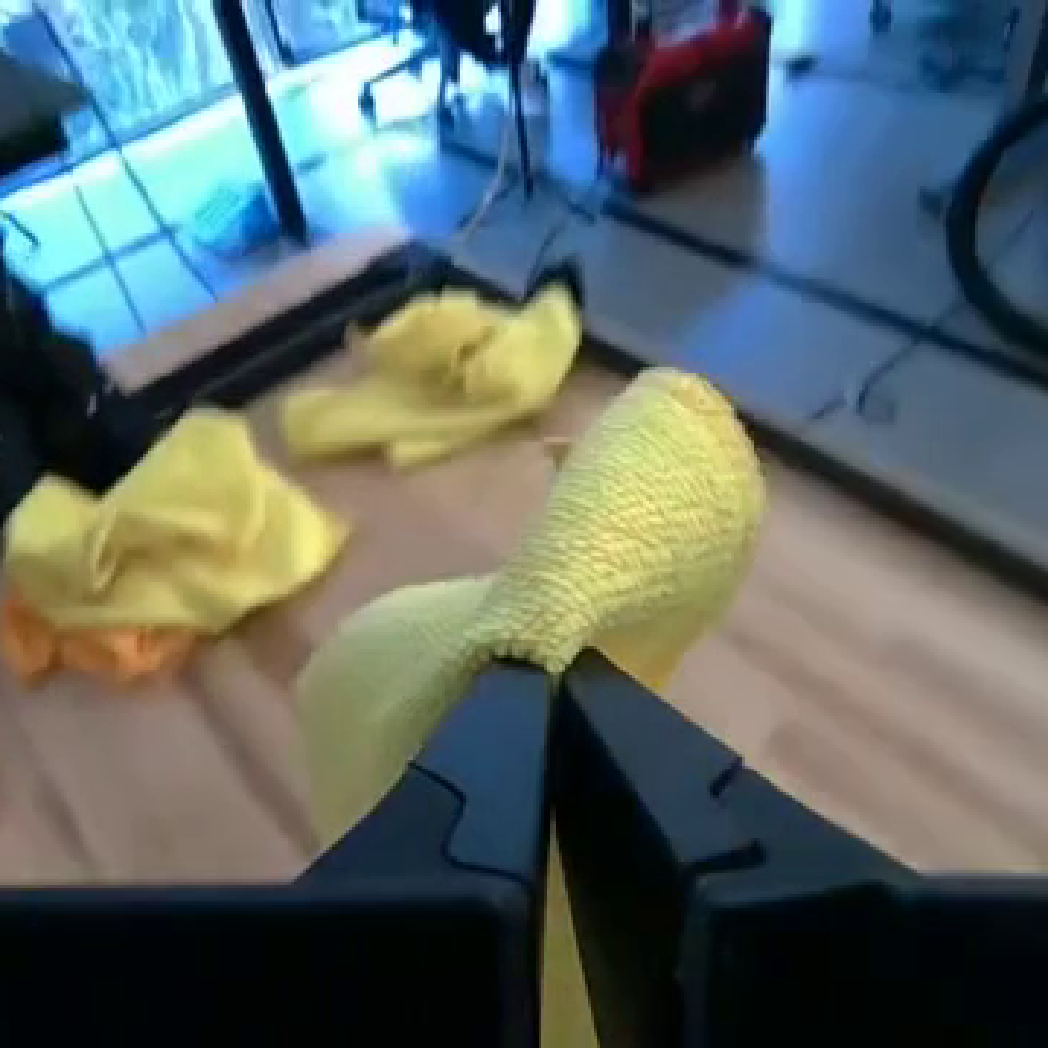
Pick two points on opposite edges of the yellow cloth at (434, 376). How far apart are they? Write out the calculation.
True span ≈ 25.7 cm
Edge pixels: (293, 447), (574, 307)
Span in the image = √((574 - 293)² + (447 - 307)²) = 314 px
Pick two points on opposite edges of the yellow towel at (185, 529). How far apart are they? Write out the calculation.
True span ≈ 19.1 cm
Edge pixels: (27, 603), (288, 483)
Span in the image = √((288 - 27)² + (603 - 483)²) = 287 px
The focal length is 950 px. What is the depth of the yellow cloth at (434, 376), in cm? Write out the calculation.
Distance from the camera = focal length × true span / span in the image = 950 × 25.7 / 314 = 77.8 cm
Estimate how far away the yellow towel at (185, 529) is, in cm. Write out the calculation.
Distance from the camera = focal length × true span / span in the image = 950 × 19.1 / 287 = 63.2 cm
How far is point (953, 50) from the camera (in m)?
3.065
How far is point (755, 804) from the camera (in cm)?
6.8
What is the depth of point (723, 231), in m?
2.554
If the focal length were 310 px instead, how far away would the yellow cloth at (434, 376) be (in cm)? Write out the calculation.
Distance from the camera = focal length × true span / span in the image = 310 × 25.7 / 314 = 25.4 cm
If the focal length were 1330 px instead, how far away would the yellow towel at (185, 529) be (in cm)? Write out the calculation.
Distance from the camera = focal length × true span / span in the image = 1330 × 19.1 / 287 = 88.5 cm
